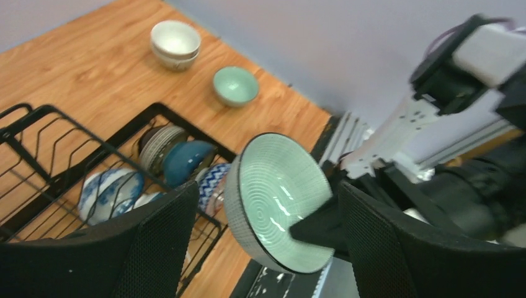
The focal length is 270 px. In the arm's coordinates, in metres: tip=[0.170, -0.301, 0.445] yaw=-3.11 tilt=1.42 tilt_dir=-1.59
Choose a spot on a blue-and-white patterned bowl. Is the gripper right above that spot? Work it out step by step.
Blue-and-white patterned bowl: at (112, 189)
Going straight down, the gripper lands at: (201, 271)
Gap right in the image: about -0.173 m
Gap up in the image: about 0.111 m
Image right, in the arm's axes = (cos(yaw), sin(yaw)) = (cos(-3.11), sin(-3.11)) = (-1.000, -0.032)
Image up, in the arm's axes = (-sin(yaw), cos(yaw)) = (0.032, -1.000)
Move = gap right * image right + gap up * image up = -0.173 * (-1.000, -0.032) + 0.111 * (0.032, -1.000) = (0.177, -0.105) m
Goal = tip + move = (0.170, -0.301) + (0.177, -0.105) = (0.347, -0.406) m
Length of the move = sqrt(0.177^2 + (-0.105)^2) = 0.206 m
Lined up (within 0.02 m)? 0.206 >= 0.02, so no
